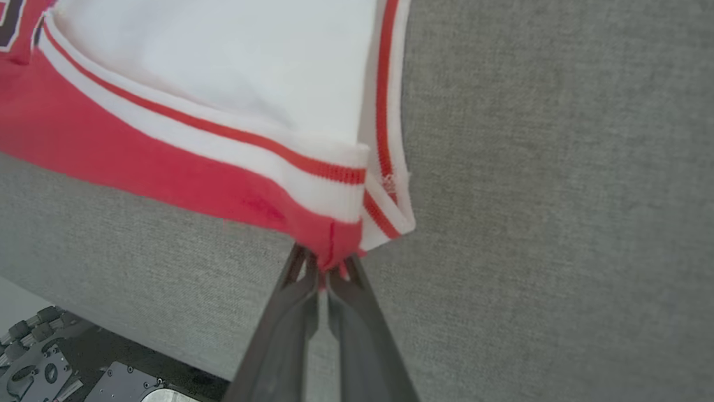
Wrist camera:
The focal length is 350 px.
- What distance is the garment located at (201, 55) from the camera at?
A: 64mm
B: 128mm
C: 256mm
- B
- What is the Euclidean distance between the spot at (458, 234) and the garment located at (201, 55)?
A: 214mm
B: 116mm
- B
- is the spot at (117, 16) further away than 310mm from cam
A: Yes
B: No
- B
- The spot at (5, 189) and the spot at (117, 16): distance?
A: 128mm
B: 85mm
C: 193mm
D: 291mm
- A
- Is it the case that the spot at (92, 400) lies farther from the camera than the spot at (545, 33)?
A: Yes
B: No
- A
- How much distance separates the camera from the spot at (458, 234)?
A: 241mm
B: 119mm
C: 488mm
D: 59mm
- B
